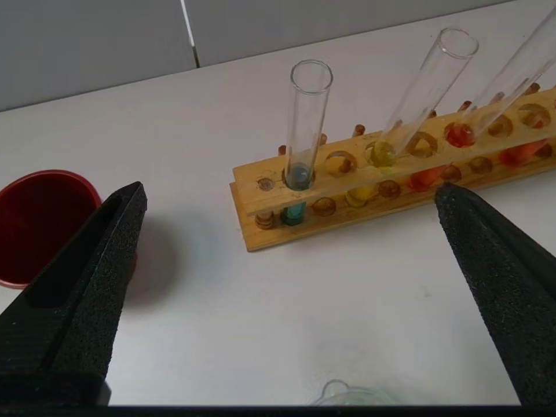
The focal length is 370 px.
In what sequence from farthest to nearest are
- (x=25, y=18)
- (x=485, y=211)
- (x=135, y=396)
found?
1. (x=25, y=18)
2. (x=135, y=396)
3. (x=485, y=211)

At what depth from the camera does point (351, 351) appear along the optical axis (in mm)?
293

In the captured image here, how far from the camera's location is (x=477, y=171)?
0.348 m

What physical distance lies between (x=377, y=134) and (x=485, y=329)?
7.00 inches

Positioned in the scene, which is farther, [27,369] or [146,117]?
[146,117]

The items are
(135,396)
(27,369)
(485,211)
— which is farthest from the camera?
(135,396)

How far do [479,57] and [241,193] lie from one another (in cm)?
34.2

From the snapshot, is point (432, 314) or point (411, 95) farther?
point (432, 314)

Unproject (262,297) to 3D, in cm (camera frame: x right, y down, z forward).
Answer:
(-1.3, 7.3, 31.0)

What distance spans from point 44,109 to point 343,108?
31.8 cm

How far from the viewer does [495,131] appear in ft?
0.922

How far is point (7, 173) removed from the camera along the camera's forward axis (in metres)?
0.355

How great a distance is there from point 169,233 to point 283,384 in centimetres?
15.8

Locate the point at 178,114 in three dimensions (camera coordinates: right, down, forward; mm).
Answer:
(-104, -98, 386)

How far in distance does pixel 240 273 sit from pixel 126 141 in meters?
0.182

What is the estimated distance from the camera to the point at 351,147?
0.267m

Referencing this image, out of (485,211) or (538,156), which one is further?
(538,156)

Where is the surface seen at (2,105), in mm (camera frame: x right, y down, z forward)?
(-290, -109, 376)

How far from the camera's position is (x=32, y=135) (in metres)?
0.373

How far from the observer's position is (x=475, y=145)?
0.269 meters

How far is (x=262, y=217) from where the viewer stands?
1.019 ft

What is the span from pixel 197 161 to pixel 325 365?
0.707ft

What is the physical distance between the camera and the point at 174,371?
284mm
